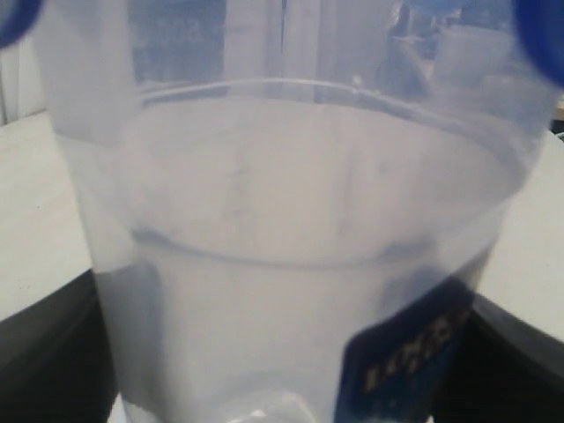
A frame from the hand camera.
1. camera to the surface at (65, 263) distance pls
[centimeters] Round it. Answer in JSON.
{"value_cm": 29}
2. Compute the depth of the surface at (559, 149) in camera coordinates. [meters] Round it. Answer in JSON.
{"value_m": 0.55}
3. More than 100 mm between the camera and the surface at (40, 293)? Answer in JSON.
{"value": true}
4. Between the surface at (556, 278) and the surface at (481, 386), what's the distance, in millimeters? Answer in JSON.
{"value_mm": 264}
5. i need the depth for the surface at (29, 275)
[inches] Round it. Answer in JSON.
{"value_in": 11}
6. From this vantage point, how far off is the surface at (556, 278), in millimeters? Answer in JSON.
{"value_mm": 301}
